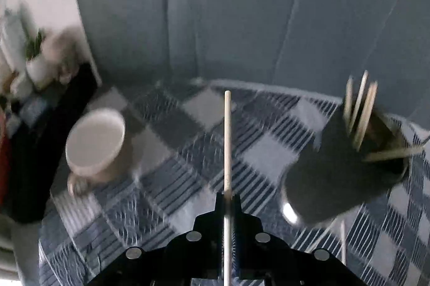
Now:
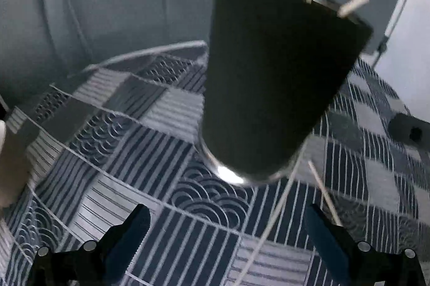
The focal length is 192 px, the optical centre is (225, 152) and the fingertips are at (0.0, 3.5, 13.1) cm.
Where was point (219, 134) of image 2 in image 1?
[299, 187]
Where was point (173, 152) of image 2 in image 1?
[261, 189]
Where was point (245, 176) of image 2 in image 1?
[300, 219]
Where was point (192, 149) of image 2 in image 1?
[274, 191]
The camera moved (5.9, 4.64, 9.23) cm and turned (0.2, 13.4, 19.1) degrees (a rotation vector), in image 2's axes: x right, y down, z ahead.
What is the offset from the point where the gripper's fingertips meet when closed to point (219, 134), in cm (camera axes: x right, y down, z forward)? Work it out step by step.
In image 1: (299, 187)
Lens distortion: too large to triangulate
Depth ~ 15.9 cm
Right of the camera = (x - centre x) * depth / focal length = (219 - 225) * 15.9 / 192 = -0.5 cm
Down from the camera = (y - centre y) * depth / focal length = (134 - 152) * 15.9 / 192 = -1.5 cm
From the fingertips = (right, down, depth) - fingertips = (-0.5, -1.5, 15.9) - (0.0, 3.5, 13.1) = (-0.5, -5.0, 2.8) cm
Is that point where the fingertips would close? no
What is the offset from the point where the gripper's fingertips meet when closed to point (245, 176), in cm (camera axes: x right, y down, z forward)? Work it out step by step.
In image 1: (300, 219)
Lens distortion: too large to triangulate
Depth ~ 18.8 cm
Right of the camera = (x - centre x) * depth / focal length = (245 - 225) * 18.8 / 192 = 2.0 cm
Down from the camera = (y - centre y) * depth / focal length = (176 - 152) * 18.8 / 192 = 2.4 cm
From the fingertips = (right, down, depth) - fingertips = (2.0, 2.4, 18.8) - (0.0, 3.5, 13.1) = (2.0, -1.1, 5.7) cm
Is that point where the fingertips would close? no
